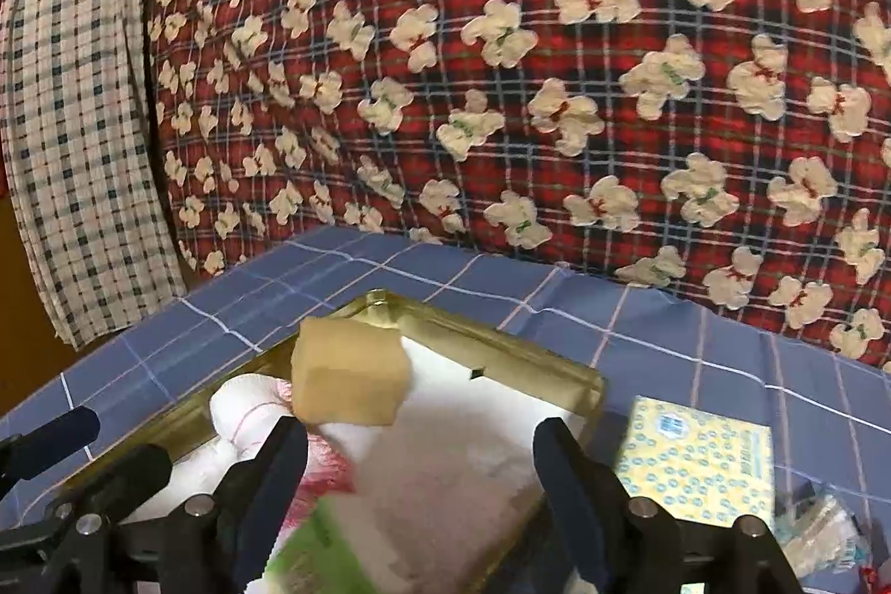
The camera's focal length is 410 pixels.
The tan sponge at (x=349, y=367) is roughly 67mm across.
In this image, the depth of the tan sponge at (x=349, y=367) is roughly 222mm.
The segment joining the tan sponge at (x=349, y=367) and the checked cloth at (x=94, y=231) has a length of 888mm.
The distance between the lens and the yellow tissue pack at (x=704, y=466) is 152mm.
